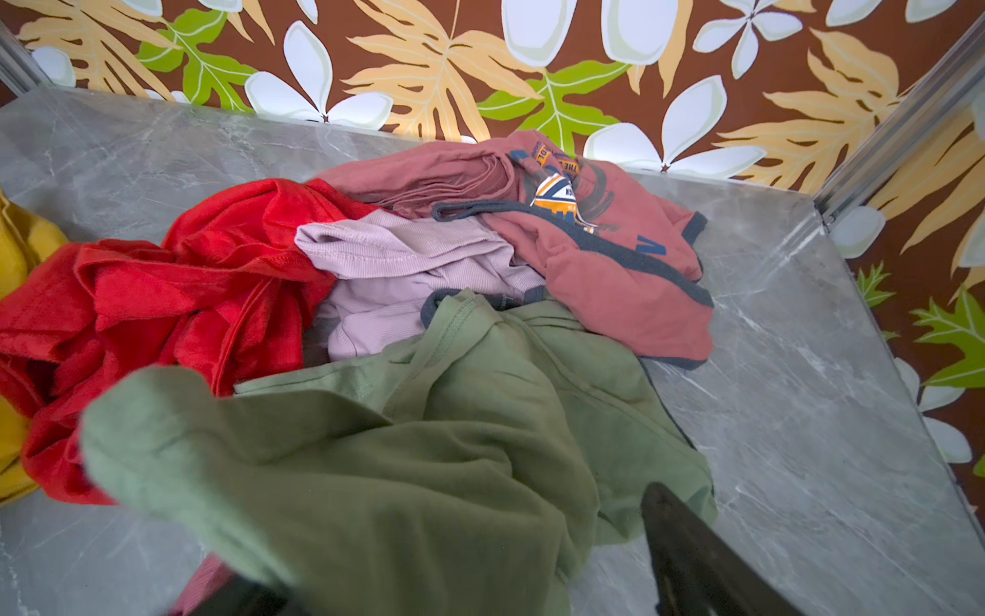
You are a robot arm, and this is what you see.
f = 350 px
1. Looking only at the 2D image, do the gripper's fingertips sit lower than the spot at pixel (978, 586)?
Nope
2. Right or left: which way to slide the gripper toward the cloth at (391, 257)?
Left
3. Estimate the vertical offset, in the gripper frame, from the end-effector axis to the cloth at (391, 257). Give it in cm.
0.3 cm up
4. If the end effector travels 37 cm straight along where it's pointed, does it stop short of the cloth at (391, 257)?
Nope
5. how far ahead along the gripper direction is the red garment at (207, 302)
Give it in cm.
12.3 cm
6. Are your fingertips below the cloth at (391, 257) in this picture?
Yep
